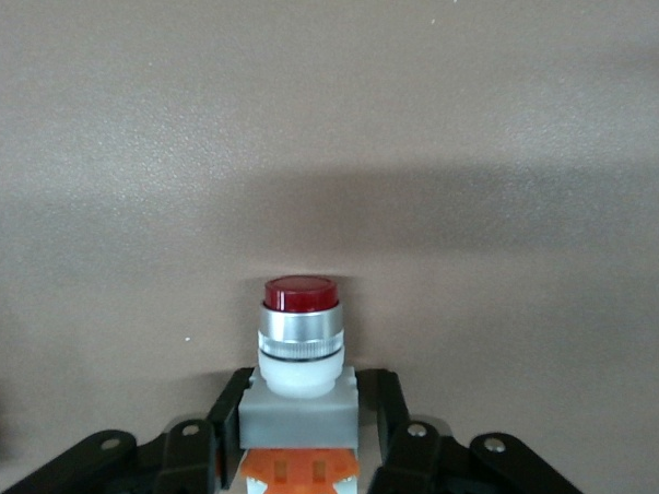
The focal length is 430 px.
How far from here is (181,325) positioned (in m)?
0.153

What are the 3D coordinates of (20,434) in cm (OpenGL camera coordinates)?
(-11.4, -6.9, -15.8)

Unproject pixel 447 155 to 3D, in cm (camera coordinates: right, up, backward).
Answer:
(4.1, 3.2, -14.6)

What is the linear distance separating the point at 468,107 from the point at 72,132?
13.4cm

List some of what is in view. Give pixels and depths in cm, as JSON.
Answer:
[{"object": "red button", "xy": [301, 354], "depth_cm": 12.9}]

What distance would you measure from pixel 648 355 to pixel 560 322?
3.8 centimetres

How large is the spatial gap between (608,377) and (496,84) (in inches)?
4.64

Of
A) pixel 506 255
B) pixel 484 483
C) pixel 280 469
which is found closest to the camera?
pixel 484 483

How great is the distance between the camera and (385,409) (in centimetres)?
13.2

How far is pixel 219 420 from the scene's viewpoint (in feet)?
0.413

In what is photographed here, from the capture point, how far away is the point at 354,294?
0.152 meters

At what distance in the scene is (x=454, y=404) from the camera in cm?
15.9

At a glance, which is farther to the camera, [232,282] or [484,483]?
[232,282]

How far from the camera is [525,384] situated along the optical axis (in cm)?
15.8

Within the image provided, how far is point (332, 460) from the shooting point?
130mm

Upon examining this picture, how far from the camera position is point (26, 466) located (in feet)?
0.525

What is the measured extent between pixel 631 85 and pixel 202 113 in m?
0.147

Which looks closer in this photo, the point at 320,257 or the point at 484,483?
the point at 484,483
